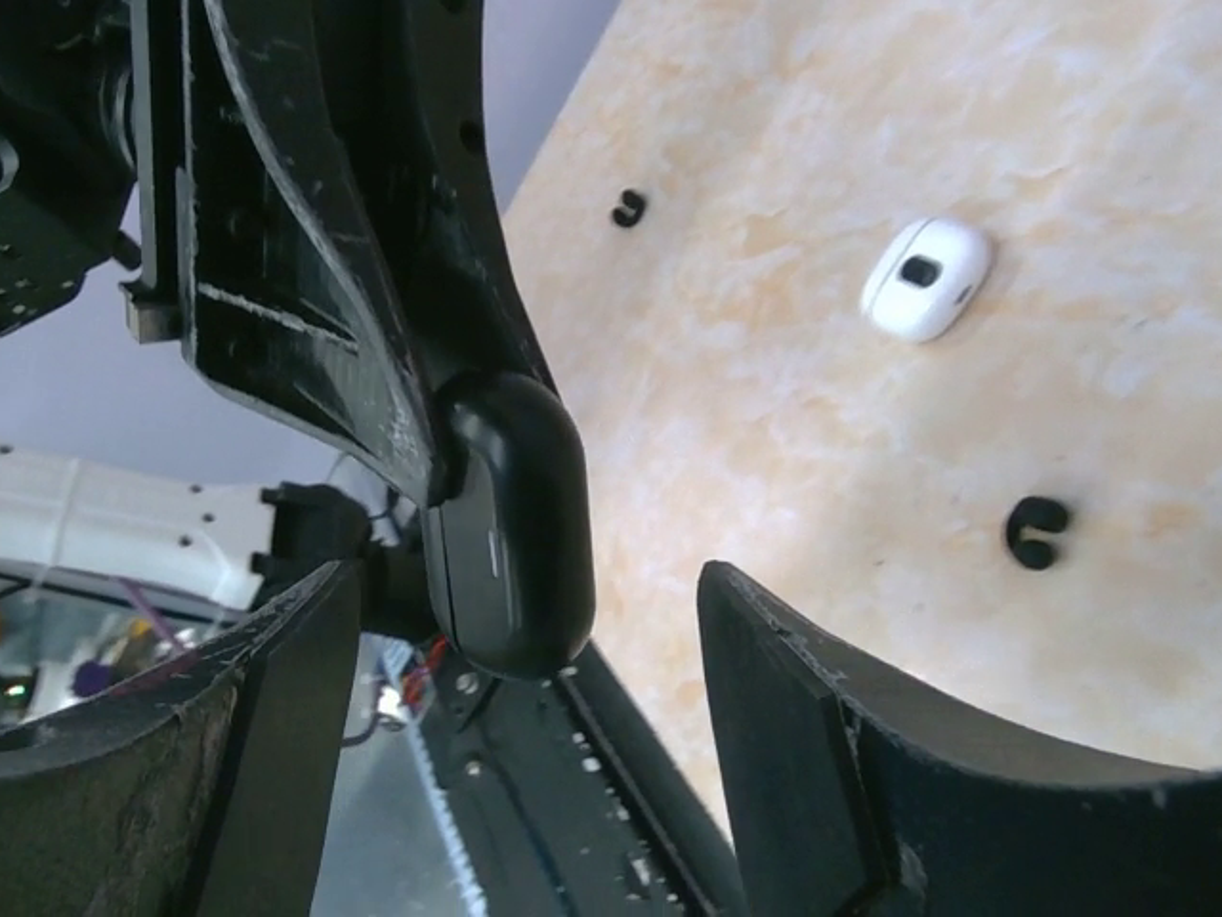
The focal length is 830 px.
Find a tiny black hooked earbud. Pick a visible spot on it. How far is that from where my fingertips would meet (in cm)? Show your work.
Where the fingertips would meet: at (530, 578), depth ≈ 14.9 cm
Tiny black hooked earbud: at (1037, 514), depth ≈ 29.4 cm
Forward = object depth - fingertip depth = 29.4 - 14.9 = 14.5 cm
Right of the fingertips ≈ 17.8 cm
Down from the fingertips ≈ -0.2 cm
Distance = √(forward² + right² + down²) = √(14.5² + 17.8² + (-0.2)²) = 23.0 cm
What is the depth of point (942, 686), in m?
0.312
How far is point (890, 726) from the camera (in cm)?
7.6
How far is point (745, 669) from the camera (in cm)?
11.4
